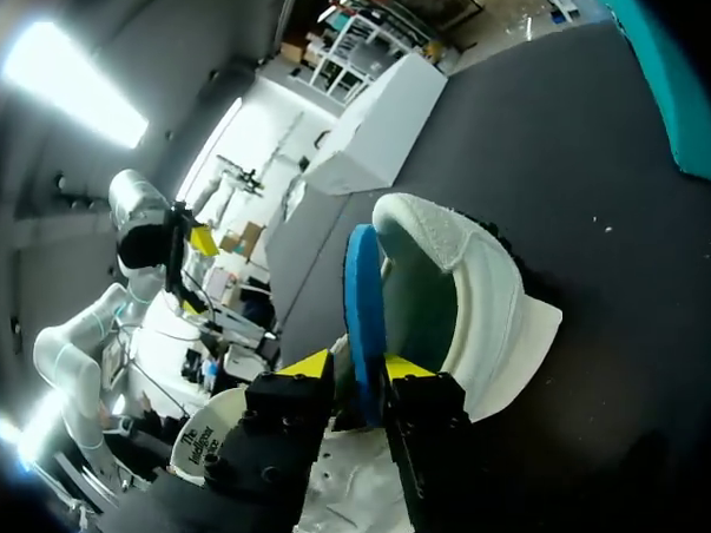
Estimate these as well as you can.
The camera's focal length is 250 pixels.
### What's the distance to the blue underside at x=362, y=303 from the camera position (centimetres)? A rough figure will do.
roughly 10 centimetres

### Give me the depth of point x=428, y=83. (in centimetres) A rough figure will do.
roughly 37 centimetres

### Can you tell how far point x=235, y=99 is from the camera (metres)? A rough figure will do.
roughly 3.61 metres

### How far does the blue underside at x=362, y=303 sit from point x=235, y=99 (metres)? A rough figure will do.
roughly 5.30 metres

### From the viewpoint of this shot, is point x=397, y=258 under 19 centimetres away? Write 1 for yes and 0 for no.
1

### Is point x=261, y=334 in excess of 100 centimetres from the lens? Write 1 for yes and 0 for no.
1

